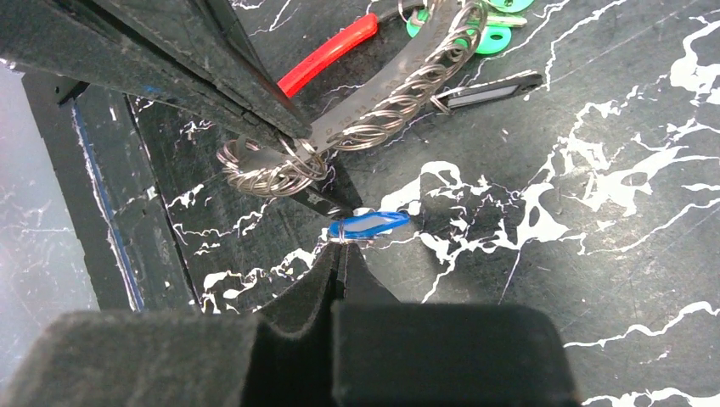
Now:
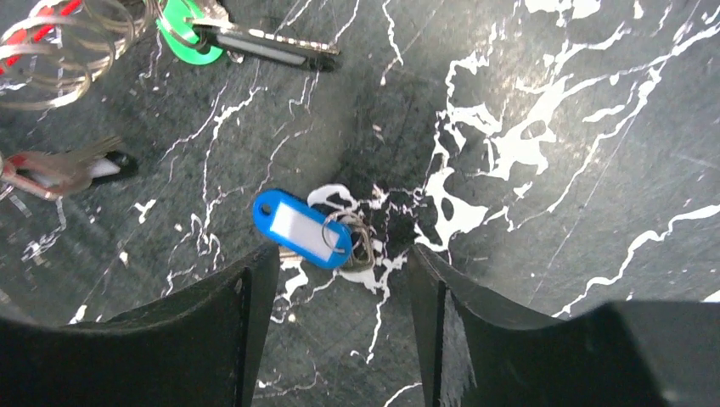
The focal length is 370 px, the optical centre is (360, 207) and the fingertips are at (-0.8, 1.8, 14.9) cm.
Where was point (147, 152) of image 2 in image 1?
[316, 85]
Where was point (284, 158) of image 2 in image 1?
[420, 128]
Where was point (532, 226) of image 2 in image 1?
[600, 258]
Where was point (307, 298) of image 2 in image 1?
[383, 246]
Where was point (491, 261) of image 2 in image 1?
[552, 274]
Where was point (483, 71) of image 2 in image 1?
[612, 118]
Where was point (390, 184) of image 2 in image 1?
[496, 179]
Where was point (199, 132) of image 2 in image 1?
[364, 85]
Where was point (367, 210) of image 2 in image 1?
[467, 193]
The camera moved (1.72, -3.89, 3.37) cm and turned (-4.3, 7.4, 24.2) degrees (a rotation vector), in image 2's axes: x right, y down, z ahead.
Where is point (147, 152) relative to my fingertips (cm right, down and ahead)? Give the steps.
In image 1: (316, 85)
Lens distortion: small
With the camera's turn undone = (316, 85) rotated by (4.3, -7.4, -24.2) degrees = (211, 91)
Shift in x = 211 - 147 = 64 px
Pixels from centre = 211 - 360 = -149 px
Depth = (focal length * move right - pixels from centre * move ahead) / shift = (370 * 1.72 - (-149) * 3.37) / 64 = (636.4 - (-502.13)) / 64 = 1138.53 / 64 = 17.8 cm
Right of the camera ≈ -10.4 cm
Down from the camera ≈ -2.7 cm
From the fingertips = (right, down, depth) - fingertips = (-10.4, -2.7, 17.8) - (-0.8, 1.8, 14.9) = (-9.6, -4.5, 2.9) cm
Between the fingers? no
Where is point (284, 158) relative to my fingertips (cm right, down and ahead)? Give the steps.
In image 1: (420, 128)
Lens distortion: small
With the camera's turn undone = (420, 128) rotated by (4.3, -7.4, -24.2) degrees = (330, 92)
Shift in y = 92 - 158 = -66 px
Pixels from centre = 92 - 207 = -115 px
Depth = (focal length * move down - pixels from centre * move ahead) / shift = (370 * (-3.89) - (-115) * 3.37) / (-66) = (-1439.3 - (-387.55)) / (-66) = -1051.75 / (-66) = 15.9 cm
Right of the camera = (x - centre x) * depth / focal length = (284 - 360) * 15.9 / 370 = -3.3 cm
Down from the camera = (y - centre y) * depth / focal length = (158 - 207) * 15.9 / 370 = -2.1 cm
From the fingertips = (right, down, depth) - fingertips = (-3.3, -2.1, 15.9) - (-0.8, 1.8, 14.9) = (-2.5, -3.9, 1.0) cm
Between the fingers? no
